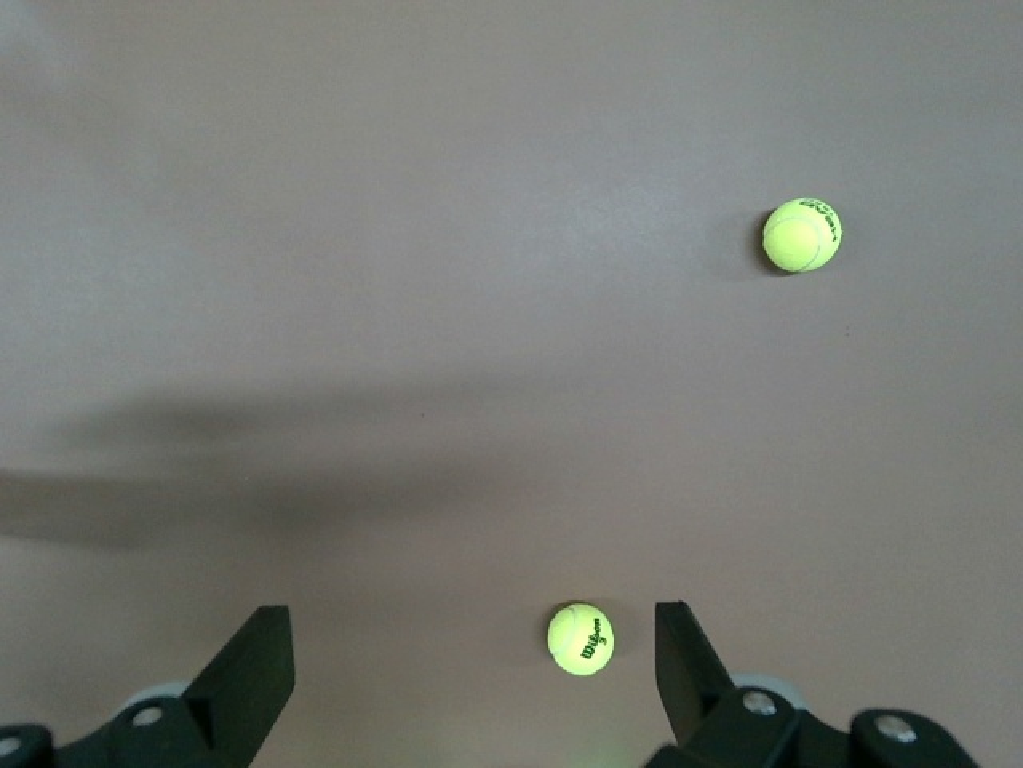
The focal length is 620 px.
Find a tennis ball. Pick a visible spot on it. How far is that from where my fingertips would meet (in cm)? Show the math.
Where the fingertips would meet: pixel (474, 612), depth ≈ 16.4 cm
Tennis ball: pixel (804, 228), depth ≈ 54.4 cm
Forward = object depth - fingertip depth = 54.4 - 16.4 = 38.0 cm
Right of the fingertips ≈ 26.7 cm
Down from the fingertips ≈ -20.0 cm
Straight-line distance = sqrt(forward^2 + right^2 + down^2) = sqrt(38.0^2 + 26.7^2 + (-20.0)^2) = 50.6 cm
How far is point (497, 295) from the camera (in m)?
0.616
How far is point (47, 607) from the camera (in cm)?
67.4
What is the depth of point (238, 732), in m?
0.126
